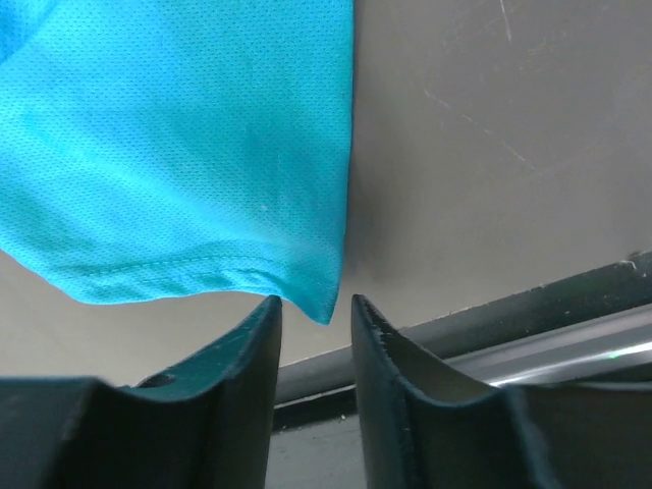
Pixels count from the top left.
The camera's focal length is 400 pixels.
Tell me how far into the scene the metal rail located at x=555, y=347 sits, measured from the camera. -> Approximately 165 millimeters
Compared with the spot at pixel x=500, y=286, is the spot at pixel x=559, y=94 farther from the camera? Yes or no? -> No
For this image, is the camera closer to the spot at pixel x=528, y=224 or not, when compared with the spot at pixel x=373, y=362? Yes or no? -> No
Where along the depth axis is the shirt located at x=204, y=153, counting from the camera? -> Approximately 136 millimeters
